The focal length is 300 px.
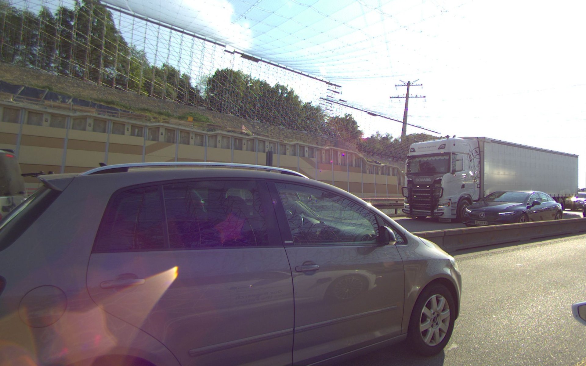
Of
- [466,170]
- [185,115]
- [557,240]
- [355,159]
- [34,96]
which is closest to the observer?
[557,240]

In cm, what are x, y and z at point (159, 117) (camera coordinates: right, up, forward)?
(-2336, 1125, 5172)

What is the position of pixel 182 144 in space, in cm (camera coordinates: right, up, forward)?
(-1930, 674, 5150)

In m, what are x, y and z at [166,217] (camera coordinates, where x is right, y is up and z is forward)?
(-1.04, -0.25, 2.43)

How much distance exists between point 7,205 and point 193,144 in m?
54.2

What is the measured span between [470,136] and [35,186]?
1636cm

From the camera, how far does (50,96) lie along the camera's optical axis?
49806mm

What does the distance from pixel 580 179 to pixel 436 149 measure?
1828 cm

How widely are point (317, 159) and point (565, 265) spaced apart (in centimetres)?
6355

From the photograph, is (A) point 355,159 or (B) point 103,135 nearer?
(B) point 103,135

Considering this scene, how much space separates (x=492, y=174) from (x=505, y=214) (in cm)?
567

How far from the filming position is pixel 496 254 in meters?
6.88

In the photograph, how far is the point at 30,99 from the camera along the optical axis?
141 feet

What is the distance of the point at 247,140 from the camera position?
59314 millimetres

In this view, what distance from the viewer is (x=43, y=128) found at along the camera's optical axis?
136 ft

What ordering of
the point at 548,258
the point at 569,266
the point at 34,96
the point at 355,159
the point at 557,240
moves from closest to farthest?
the point at 569,266, the point at 548,258, the point at 557,240, the point at 34,96, the point at 355,159

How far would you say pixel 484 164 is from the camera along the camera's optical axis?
14.8 meters

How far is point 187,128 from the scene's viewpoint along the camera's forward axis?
52.4m

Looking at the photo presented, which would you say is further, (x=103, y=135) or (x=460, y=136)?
(x=103, y=135)

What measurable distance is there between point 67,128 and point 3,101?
7.30 metres

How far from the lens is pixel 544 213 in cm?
1270

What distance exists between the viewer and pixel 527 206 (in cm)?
1089

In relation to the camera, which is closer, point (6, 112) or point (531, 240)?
point (531, 240)
